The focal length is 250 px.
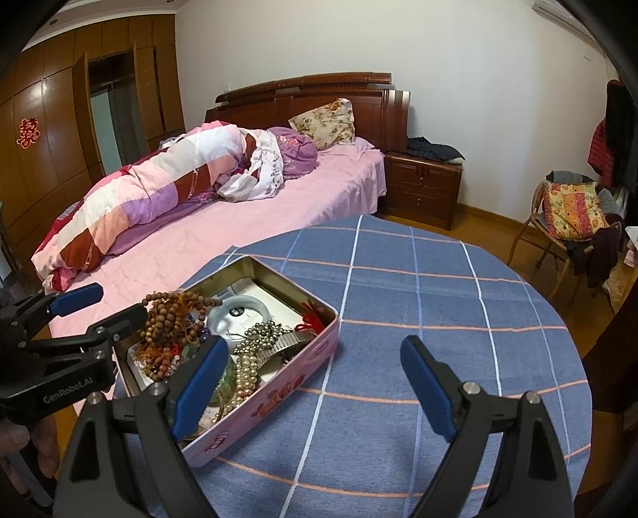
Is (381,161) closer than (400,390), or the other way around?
(400,390)

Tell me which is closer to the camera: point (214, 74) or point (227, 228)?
point (227, 228)

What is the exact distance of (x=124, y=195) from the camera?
0.682 metres

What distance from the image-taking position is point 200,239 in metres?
0.721

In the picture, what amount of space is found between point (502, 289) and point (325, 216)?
0.708 metres

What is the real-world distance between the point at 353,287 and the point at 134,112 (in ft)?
10.650

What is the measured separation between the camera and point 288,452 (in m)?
0.163

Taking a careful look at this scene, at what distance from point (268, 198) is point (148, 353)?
83.7cm

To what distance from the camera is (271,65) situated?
1.643 m

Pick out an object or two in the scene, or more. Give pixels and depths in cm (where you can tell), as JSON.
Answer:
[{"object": "cluttered chair", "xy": [566, 223]}, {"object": "pearl strand", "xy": [245, 371]}, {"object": "blue checked cloth", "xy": [419, 299], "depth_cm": 28.1}, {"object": "metal watch band", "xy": [287, 343]}, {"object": "pale jade bangle", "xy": [243, 319]}]

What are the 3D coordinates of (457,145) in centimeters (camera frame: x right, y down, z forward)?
(113.5, -98.2, 145.4)

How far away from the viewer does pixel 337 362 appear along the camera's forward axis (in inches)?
9.11

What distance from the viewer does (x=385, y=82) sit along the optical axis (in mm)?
1329

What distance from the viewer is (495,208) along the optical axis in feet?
5.141

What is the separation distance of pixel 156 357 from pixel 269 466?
0.495 feet

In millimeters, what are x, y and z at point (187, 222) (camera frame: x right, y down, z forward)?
(-468, -188, 829)

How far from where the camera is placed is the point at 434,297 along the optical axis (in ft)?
0.919

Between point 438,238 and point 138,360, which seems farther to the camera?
point 438,238
